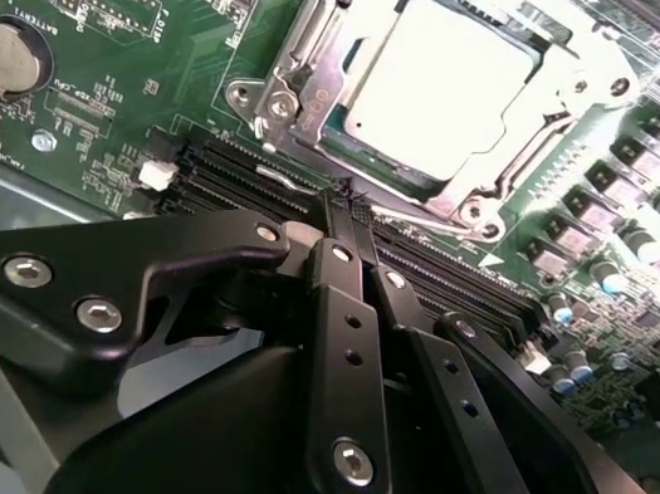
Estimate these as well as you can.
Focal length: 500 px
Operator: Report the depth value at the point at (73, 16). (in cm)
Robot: 13.9 centimetres.
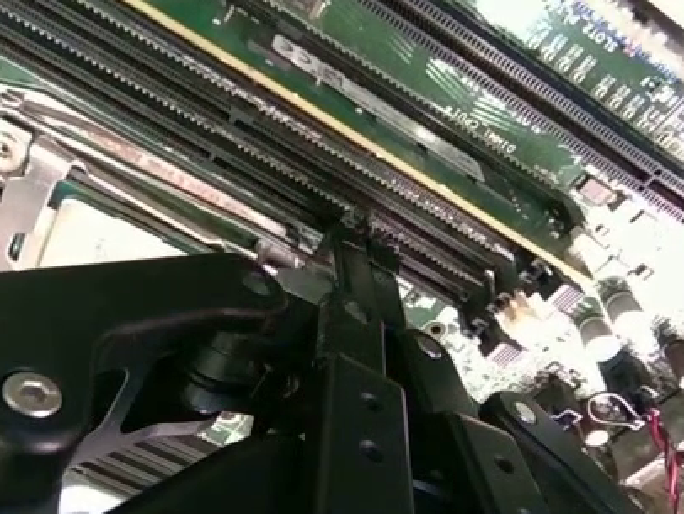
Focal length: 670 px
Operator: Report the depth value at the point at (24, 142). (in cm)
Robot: 14.7 centimetres.
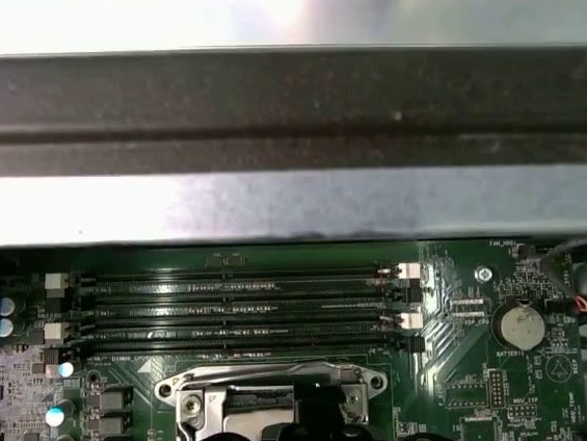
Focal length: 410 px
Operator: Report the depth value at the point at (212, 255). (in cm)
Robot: 18.7 centimetres.
